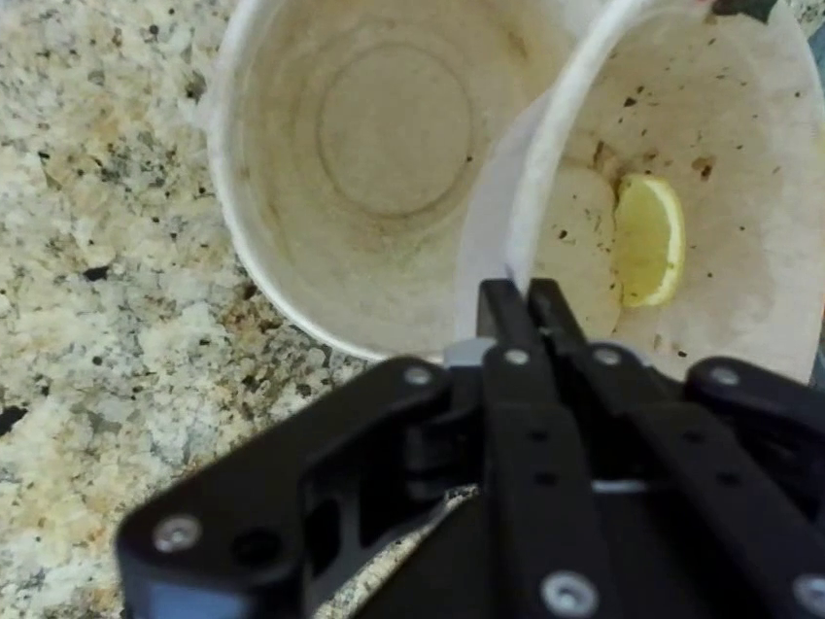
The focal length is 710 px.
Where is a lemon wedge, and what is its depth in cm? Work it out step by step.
Pixel: (651, 241)
Edges: (649, 175), (649, 306)
Span in the image = 306 - 175 = 131 px
True span ≈ 4.4 cm
Distance = focal length * true span / span in the image = 710 * 4.4 / 131 = 23.8 cm
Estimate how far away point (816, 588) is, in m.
0.07
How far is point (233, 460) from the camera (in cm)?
9.8
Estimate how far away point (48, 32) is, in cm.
29.7
